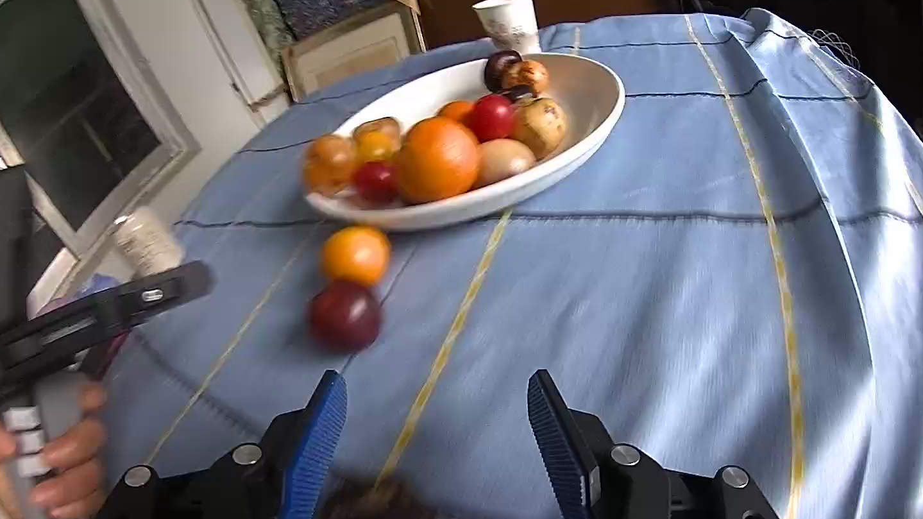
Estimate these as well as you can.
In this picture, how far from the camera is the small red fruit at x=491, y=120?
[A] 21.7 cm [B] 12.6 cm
[A]
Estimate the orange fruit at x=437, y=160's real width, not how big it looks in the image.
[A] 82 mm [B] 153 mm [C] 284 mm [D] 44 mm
[D]
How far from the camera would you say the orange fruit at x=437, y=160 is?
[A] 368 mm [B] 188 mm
[B]
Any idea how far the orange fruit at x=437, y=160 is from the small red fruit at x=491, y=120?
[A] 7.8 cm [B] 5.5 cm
[B]
